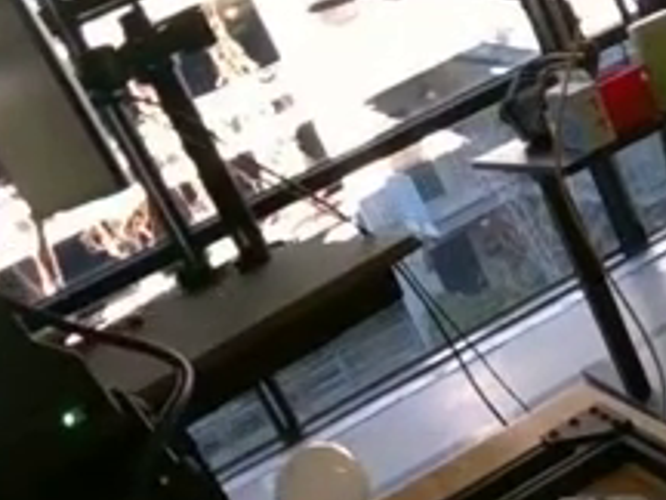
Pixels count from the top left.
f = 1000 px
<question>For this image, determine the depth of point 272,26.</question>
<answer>Somewhere near 3.684 meters.</answer>
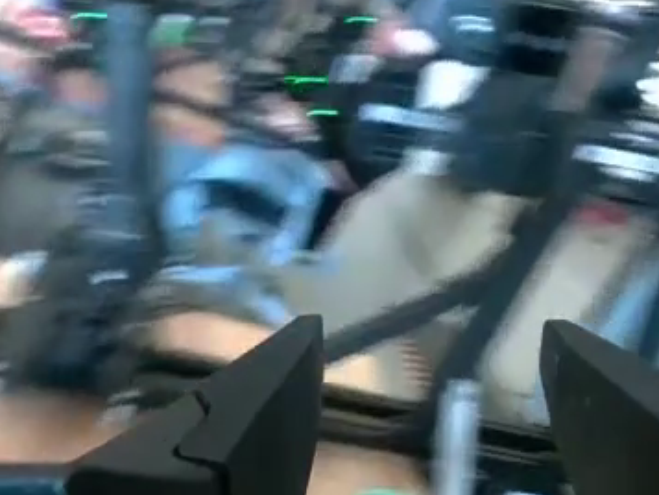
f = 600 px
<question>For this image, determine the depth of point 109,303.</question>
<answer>Somewhere near 0.521 meters.</answer>
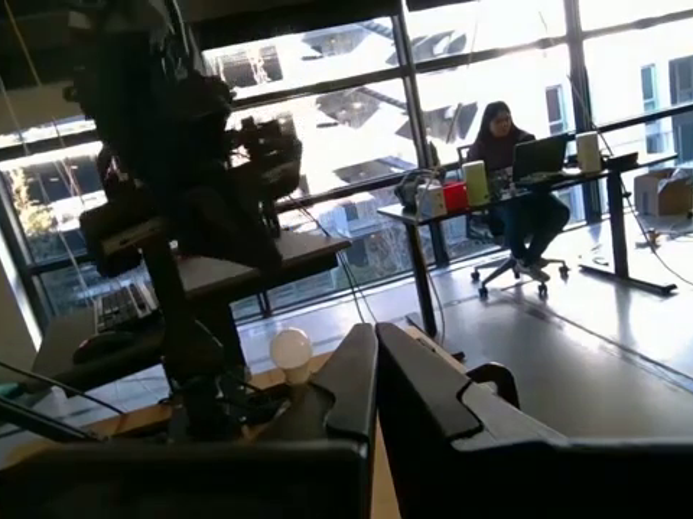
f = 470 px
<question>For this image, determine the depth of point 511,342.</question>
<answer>Somewhere near 2.621 meters.</answer>
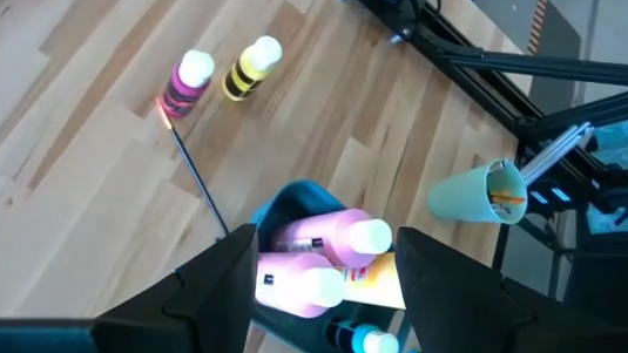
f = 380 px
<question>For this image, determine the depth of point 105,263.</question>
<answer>Somewhere near 0.343 meters.</answer>
